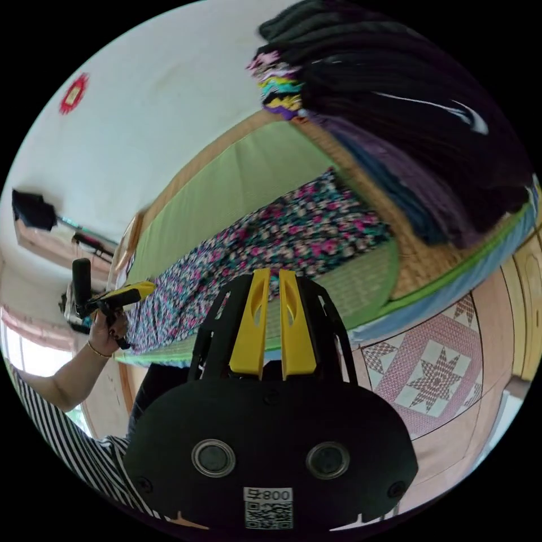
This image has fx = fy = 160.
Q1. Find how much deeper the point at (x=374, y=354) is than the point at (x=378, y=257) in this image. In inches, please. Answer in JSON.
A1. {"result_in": 21.3}

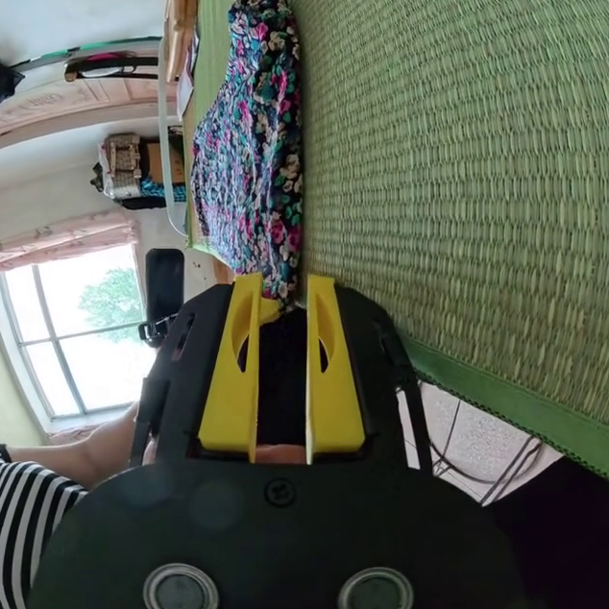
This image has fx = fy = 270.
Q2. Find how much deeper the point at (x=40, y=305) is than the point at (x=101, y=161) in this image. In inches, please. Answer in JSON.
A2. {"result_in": 32.8}

